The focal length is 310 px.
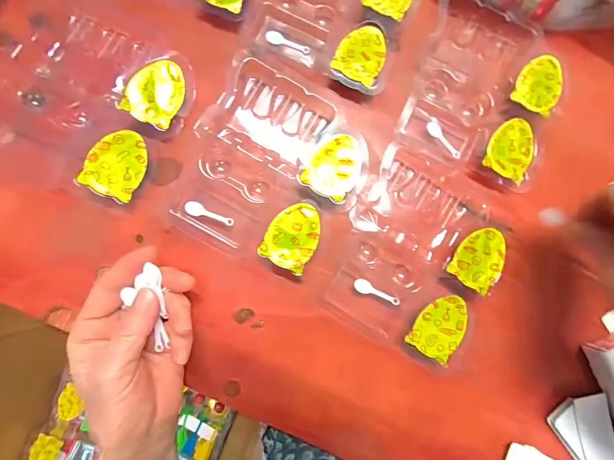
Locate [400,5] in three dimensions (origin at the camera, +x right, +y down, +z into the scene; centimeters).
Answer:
(8.0, -19.2, 26.2)

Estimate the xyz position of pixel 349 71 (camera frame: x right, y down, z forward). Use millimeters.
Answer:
(36, -131, 254)

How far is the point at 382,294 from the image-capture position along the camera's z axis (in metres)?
0.247

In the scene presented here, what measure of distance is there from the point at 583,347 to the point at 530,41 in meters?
0.274

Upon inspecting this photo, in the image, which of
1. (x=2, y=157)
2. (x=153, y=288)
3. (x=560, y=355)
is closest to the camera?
(x=153, y=288)

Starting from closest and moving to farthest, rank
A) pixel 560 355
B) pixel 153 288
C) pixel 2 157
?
pixel 153 288 < pixel 2 157 < pixel 560 355

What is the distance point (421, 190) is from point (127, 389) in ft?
0.848

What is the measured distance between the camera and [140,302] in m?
0.201

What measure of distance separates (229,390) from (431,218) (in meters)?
0.217

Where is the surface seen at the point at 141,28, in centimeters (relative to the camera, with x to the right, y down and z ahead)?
(-14.1, -17.1, 26.0)

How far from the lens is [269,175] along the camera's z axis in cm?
25.5

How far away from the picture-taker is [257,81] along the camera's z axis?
0.261m

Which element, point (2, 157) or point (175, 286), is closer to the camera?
point (175, 286)

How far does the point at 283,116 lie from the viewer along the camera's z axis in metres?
0.261

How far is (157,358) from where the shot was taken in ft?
0.711

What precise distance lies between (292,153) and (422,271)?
14.8 cm

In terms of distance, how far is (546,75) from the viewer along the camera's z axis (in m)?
0.267

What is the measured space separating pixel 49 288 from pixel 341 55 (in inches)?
12.05

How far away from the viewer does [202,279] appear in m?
0.245

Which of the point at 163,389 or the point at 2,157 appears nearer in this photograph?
the point at 163,389

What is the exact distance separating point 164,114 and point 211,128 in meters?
0.036

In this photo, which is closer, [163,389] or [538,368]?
[163,389]

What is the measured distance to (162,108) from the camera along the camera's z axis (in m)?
0.239
